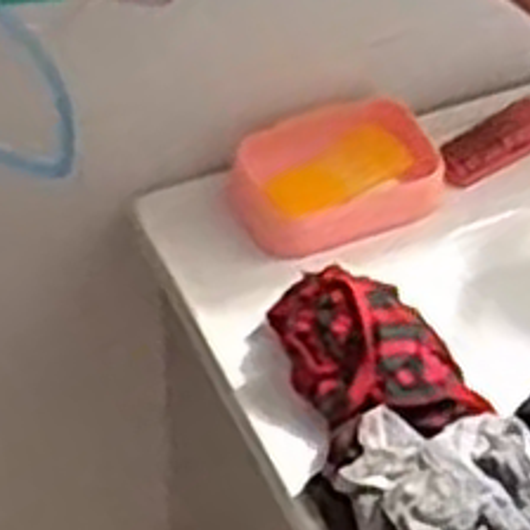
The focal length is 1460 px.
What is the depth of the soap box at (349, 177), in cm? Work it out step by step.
Edges: (232, 209), (434, 144)
Physical span ≈ 13.4 cm
Span in pixels = √((434 − 232)² + (209 − 144)²) = 212 px
Depth = focal length × physical span ÷ span in pixels = 1460 × 13.4 ÷ 212 = 92.3 cm
